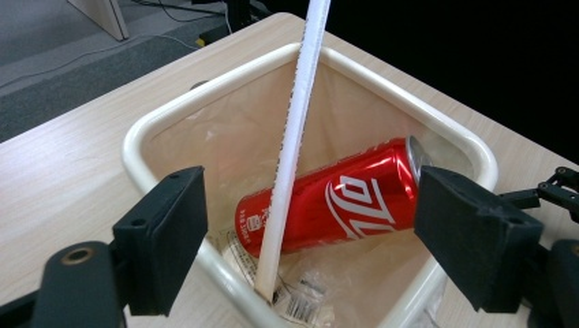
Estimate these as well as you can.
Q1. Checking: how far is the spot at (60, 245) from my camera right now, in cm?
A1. Approximately 25.8 cm.

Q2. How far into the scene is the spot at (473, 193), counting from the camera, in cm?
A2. Approximately 7.6 cm.

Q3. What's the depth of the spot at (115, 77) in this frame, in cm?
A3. Approximately 135.9 cm.

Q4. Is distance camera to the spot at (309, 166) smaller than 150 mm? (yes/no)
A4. No.

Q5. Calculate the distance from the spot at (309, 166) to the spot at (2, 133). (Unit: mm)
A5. Approximately 1386 mm.

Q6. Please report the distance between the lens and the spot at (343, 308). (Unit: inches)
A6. Approximately 9.7 in.

